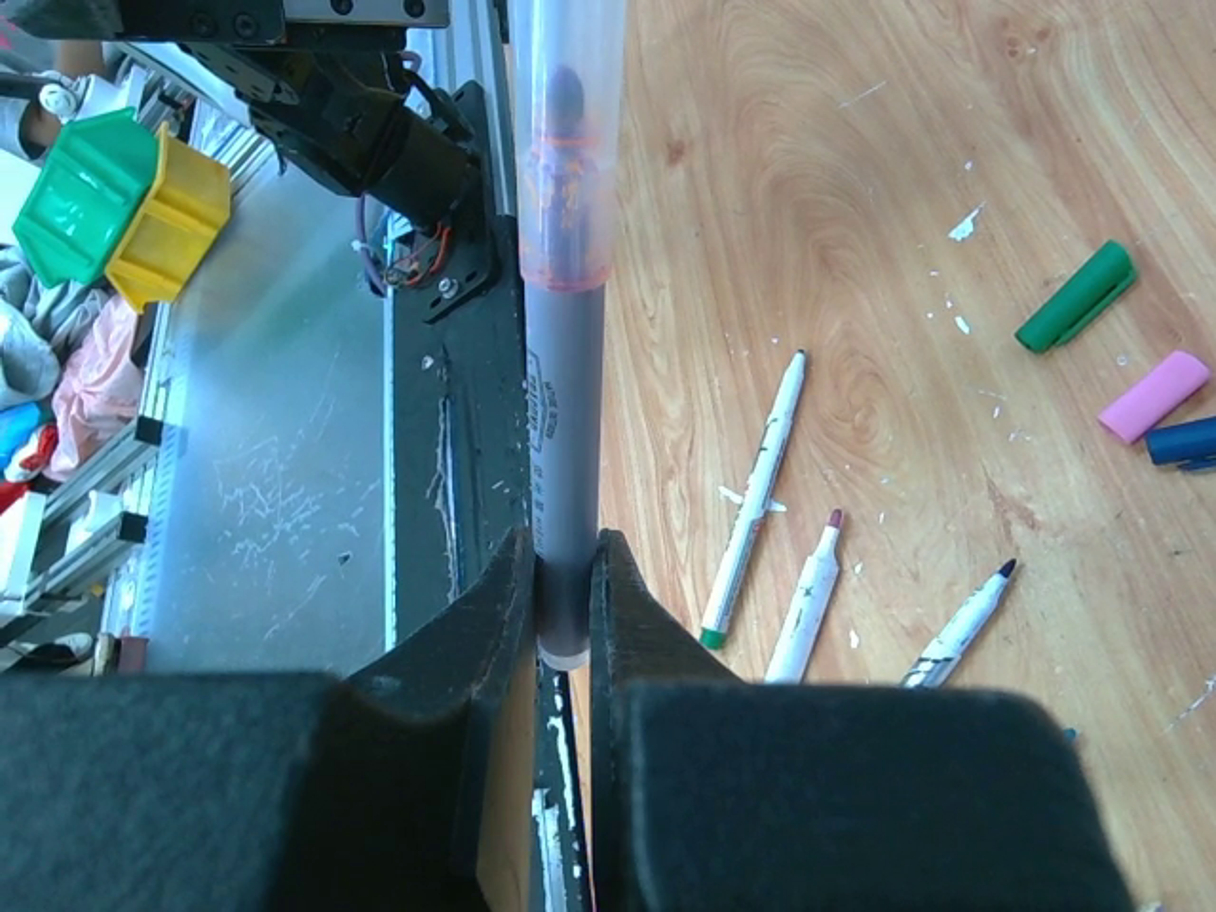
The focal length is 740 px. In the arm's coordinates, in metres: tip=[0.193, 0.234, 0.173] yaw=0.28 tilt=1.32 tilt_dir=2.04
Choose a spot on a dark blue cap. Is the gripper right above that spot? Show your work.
Dark blue cap: pixel (1188, 445)
Spot straight below the gripper: (850, 641)
Error right in the image ≈ 0.113 m
Error up in the image ≈ 0.045 m
Image right, in the arm's axes = (cos(yaw), sin(yaw)) = (cos(0.28), sin(0.28)) = (0.961, 0.276)
Image up, in the arm's axes = (-sin(yaw), cos(yaw)) = (-0.276, 0.961)
Move = error right * image right + error up * image up = 0.113 * (0.961, 0.276) + 0.045 * (-0.276, 0.961) = (0.096, 0.074) m
New position = tip + move = (0.193, 0.234) + (0.096, 0.074) = (0.289, 0.308) m
Length of the move = sqrt(0.096^2 + 0.074^2) = 0.121 m
Lined up (within 0.02 m)? 0.121 >= 0.02, so no
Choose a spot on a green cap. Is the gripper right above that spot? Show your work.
Green cap: pixel (1108, 274)
Spot straight below the gripper: (850, 641)
Error right in the image ≈ 0.107 m
Error up in the image ≈ 0.109 m
Image right, in the arm's axes = (cos(yaw), sin(yaw)) = (cos(0.28), sin(0.28)) = (0.961, 0.276)
Image up, in the arm's axes = (-sin(yaw), cos(yaw)) = (-0.276, 0.961)
Move = error right * image right + error up * image up = 0.107 * (0.961, 0.276) + 0.109 * (-0.276, 0.961) = (0.073, 0.134) m
New position = tip + move = (0.193, 0.234) + (0.073, 0.134) = (0.266, 0.368) m
Length of the move = sqrt(0.073^2 + 0.134^2) = 0.153 m
Lined up (within 0.02 m)? 0.153 >= 0.02, so no
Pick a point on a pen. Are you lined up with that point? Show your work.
Pen: pixel (762, 479)
Spot straight below the gripper: (850, 641)
Error right in the image ≈ -0.025 m
Error up in the image ≈ 0.066 m
Image right, in the arm's axes = (cos(yaw), sin(yaw)) = (cos(0.28), sin(0.28)) = (0.961, 0.276)
Image up, in the arm's axes = (-sin(yaw), cos(yaw)) = (-0.276, 0.961)
Move = error right * image right + error up * image up = -0.025 * (0.961, 0.276) + 0.066 * (-0.276, 0.961) = (-0.042, 0.057) m
New position = tip + move = (0.193, 0.234) + (-0.042, 0.057) = (0.151, 0.291) m
Length of the move = sqrt((-0.042)^2 + 0.057^2) = 0.071 m
Lined up (within 0.02 m)? 0.071 >= 0.02, so no
